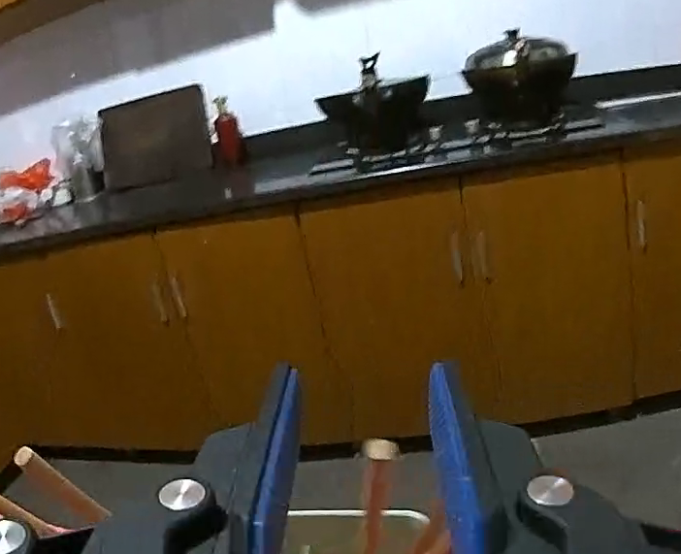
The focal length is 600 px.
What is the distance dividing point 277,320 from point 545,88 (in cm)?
90.1

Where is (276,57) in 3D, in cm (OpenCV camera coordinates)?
(-20.9, -70.1, 183.0)

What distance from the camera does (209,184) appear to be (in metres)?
1.66

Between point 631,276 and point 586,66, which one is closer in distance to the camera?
point 631,276

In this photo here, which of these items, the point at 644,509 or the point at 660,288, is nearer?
the point at 644,509

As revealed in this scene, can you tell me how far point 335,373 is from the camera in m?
1.51

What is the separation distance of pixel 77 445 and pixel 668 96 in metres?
2.19

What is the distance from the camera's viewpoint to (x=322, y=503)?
1455 mm

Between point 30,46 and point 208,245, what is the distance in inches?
51.17

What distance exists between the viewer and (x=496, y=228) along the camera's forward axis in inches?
51.97

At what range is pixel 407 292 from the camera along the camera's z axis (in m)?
1.41

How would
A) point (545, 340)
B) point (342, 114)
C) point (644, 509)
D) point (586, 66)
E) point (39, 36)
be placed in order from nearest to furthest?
point (644, 509) < point (545, 340) < point (342, 114) < point (586, 66) < point (39, 36)

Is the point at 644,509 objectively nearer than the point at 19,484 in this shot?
Yes

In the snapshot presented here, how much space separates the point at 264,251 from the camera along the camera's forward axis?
1.43m

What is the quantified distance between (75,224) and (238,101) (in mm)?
681

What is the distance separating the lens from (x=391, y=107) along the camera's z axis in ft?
4.77

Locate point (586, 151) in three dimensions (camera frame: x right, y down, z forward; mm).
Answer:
(547, -273, 1235)

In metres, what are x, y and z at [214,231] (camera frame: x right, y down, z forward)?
(-0.306, -0.109, 1.437)

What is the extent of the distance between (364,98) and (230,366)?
2.535 feet

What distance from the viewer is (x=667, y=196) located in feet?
4.01

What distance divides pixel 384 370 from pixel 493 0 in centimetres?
114.4

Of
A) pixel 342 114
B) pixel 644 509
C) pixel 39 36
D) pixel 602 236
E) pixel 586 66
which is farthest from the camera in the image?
pixel 39 36

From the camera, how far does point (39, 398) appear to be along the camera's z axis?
1.75 metres
